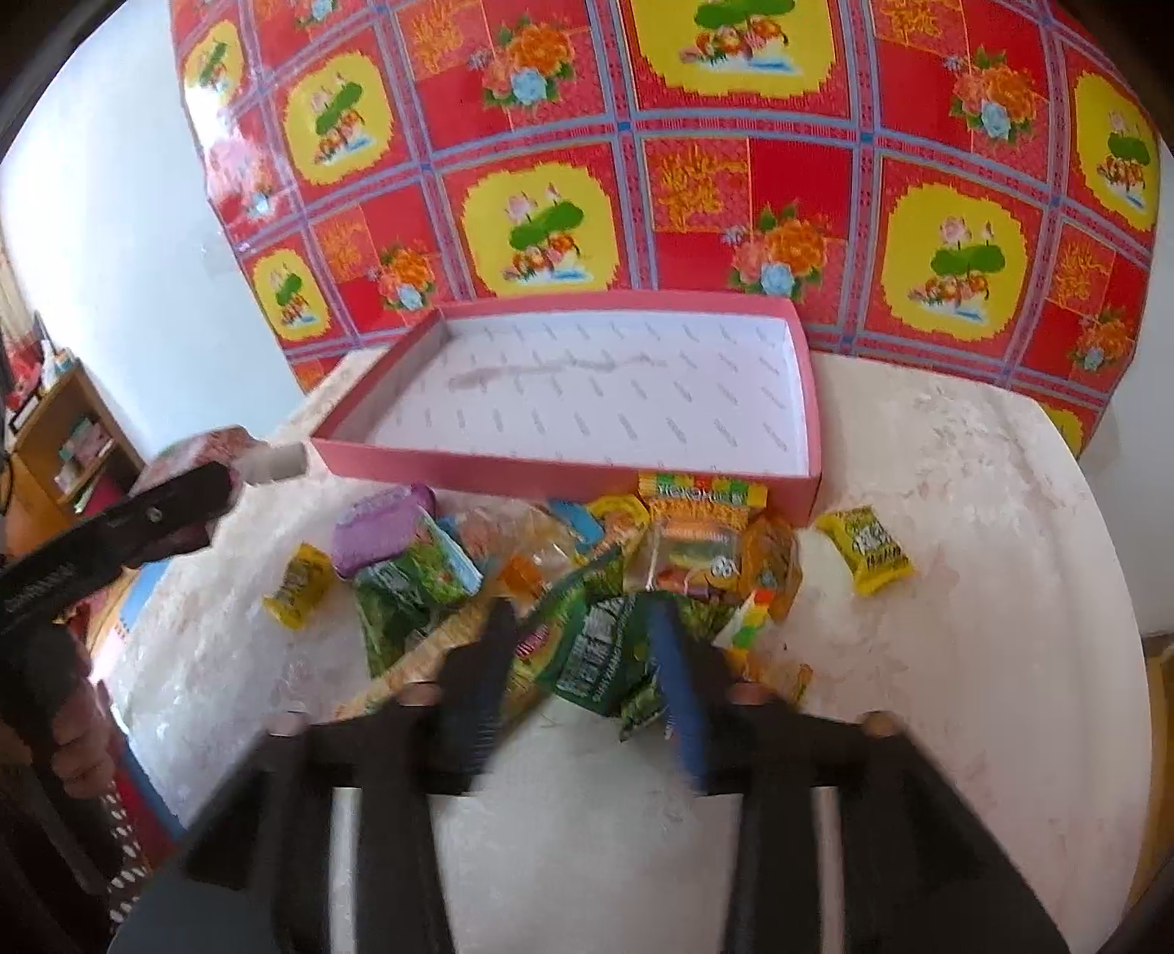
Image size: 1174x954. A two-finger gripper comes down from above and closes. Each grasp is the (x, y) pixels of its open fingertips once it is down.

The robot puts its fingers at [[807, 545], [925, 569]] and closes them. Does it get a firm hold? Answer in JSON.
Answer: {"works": false, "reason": "blocked"}

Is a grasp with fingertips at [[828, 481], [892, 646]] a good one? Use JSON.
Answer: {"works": false, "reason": "blocked"}

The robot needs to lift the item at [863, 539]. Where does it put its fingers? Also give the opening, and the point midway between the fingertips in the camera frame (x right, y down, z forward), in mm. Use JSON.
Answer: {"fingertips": [[823, 575], [902, 539]], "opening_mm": 47, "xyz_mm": [117, 28, 164]}

